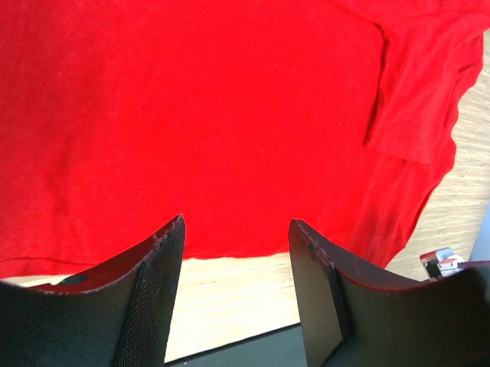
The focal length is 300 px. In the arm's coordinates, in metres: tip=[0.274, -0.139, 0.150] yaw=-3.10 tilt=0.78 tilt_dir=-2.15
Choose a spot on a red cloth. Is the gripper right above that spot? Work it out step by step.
Red cloth: at (243, 118)
Spot straight below the gripper: (162, 170)
Gap right in the image ≈ 0.081 m
Gap up in the image ≈ 0.042 m
Image right, in the arm's axes = (cos(yaw), sin(yaw)) = (cos(-3.10), sin(-3.10)) = (-0.999, -0.042)
Image up, in the arm's axes = (-sin(yaw), cos(yaw)) = (0.042, -0.999)
Move = gap right × image right + gap up × image up = 0.081 × (-0.999, -0.042) + 0.042 × (0.042, -0.999) = (-0.079, -0.045) m
Goal = tip + move = (0.274, -0.139) + (-0.079, -0.045) = (0.195, -0.184) m
Length of the move = √((-0.079)² + (-0.045)²) = 0.091 m
Lined up (within 0.02 m)? 0.091 ≥ 0.02, so no
